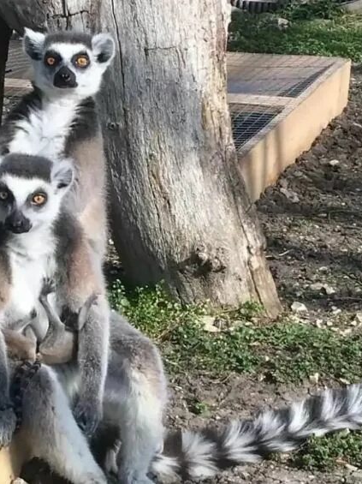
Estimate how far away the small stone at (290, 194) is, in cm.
650.0
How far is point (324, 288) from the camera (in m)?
5.07
